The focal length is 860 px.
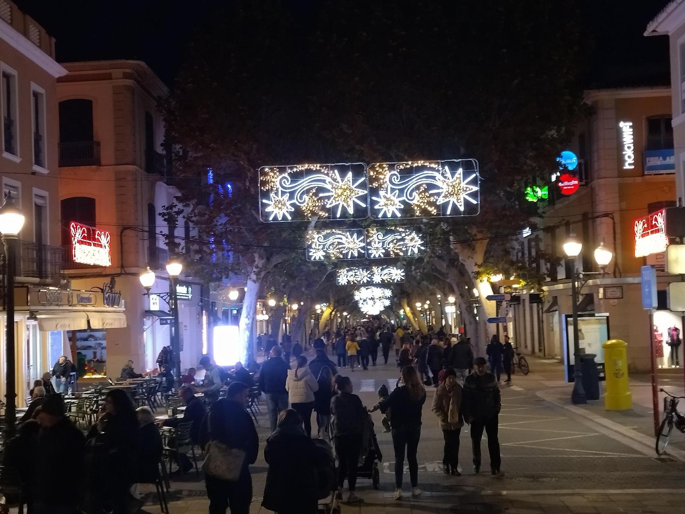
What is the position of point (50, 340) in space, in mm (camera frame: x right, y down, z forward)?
(-8565, 2458, 25185)

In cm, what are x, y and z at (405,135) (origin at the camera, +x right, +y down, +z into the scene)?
(195, -381, 2686)

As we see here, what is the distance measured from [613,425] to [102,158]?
2216 centimetres

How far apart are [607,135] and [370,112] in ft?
33.3

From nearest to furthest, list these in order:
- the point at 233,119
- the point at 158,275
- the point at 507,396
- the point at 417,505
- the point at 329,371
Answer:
1. the point at 417,505
2. the point at 329,371
3. the point at 507,396
4. the point at 233,119
5. the point at 158,275

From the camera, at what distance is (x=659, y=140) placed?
32.1m

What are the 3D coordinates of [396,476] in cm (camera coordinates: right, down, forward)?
(66, 270, 1058)

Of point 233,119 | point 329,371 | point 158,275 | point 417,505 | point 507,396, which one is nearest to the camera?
point 417,505

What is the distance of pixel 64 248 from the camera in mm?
29241

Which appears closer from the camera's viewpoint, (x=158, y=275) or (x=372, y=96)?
(x=372, y=96)

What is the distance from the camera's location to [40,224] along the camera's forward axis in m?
24.7

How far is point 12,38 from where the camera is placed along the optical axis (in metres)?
22.5

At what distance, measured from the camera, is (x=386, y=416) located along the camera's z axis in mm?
10868

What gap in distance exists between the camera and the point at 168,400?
18.2m

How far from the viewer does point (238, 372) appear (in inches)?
721

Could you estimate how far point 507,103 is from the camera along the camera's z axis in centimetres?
2730

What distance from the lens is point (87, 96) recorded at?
3204 centimetres

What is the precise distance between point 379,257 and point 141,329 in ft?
53.1

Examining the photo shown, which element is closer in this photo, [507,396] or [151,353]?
[507,396]

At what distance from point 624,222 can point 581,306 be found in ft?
12.3

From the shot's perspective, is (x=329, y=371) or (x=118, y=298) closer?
(x=329, y=371)

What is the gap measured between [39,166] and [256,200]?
8446mm

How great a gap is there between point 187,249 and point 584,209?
16340 millimetres
